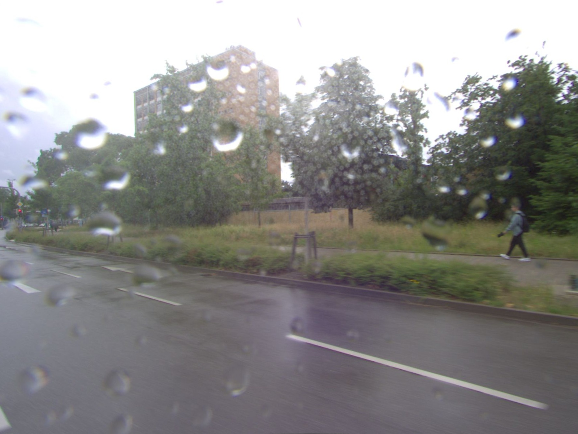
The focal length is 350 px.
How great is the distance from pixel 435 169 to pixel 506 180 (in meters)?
7.12

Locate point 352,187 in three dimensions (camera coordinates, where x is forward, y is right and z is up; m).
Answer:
(20.89, 3.75, 1.68)

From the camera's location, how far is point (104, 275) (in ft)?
36.7

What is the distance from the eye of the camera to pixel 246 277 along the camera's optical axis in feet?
34.0

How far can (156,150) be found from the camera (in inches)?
1226

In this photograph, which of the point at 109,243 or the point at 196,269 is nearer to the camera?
the point at 196,269

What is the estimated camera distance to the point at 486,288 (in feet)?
20.1

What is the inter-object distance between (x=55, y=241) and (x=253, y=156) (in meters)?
15.1

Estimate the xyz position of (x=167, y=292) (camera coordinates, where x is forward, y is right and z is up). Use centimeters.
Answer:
(833, -278, -167)

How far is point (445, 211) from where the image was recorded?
2484 cm

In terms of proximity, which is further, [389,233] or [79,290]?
[389,233]

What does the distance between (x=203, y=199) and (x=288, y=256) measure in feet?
72.2

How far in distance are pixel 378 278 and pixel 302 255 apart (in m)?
3.57

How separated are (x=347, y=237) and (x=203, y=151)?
1926 cm

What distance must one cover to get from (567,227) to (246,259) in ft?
40.8

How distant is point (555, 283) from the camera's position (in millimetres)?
6670

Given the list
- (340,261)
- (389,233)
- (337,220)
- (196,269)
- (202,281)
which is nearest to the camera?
(340,261)

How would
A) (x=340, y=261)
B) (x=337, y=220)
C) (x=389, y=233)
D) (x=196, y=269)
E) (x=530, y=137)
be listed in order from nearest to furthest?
(x=340, y=261)
(x=196, y=269)
(x=389, y=233)
(x=530, y=137)
(x=337, y=220)

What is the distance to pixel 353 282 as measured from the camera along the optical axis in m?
8.14

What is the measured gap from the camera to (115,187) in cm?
1871

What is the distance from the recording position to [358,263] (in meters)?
8.23

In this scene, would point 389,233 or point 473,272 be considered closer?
point 473,272

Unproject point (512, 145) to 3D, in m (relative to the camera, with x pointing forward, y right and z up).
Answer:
(20.75, 13.49, 4.16)
